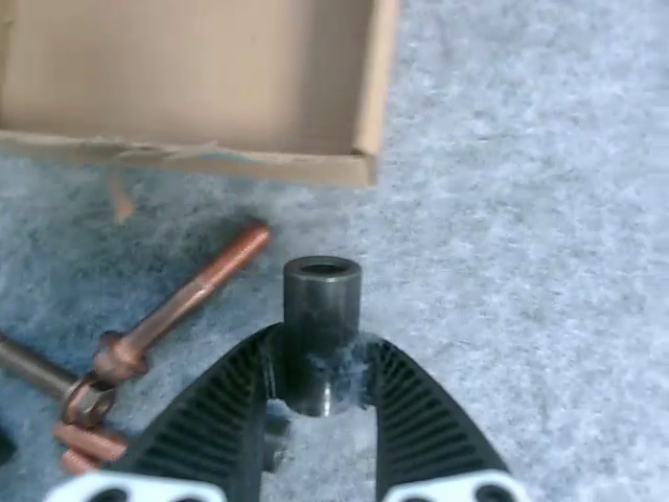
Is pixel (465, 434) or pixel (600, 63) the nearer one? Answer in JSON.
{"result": "pixel (465, 434)"}

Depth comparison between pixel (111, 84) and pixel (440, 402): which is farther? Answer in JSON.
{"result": "pixel (111, 84)"}

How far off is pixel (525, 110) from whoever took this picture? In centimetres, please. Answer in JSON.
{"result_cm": 16.8}

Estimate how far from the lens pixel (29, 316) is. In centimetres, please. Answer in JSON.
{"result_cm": 18.0}

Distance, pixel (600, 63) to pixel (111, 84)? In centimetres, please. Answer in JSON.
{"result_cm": 17.8}

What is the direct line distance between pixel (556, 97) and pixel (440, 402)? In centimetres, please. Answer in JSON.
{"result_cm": 12.3}

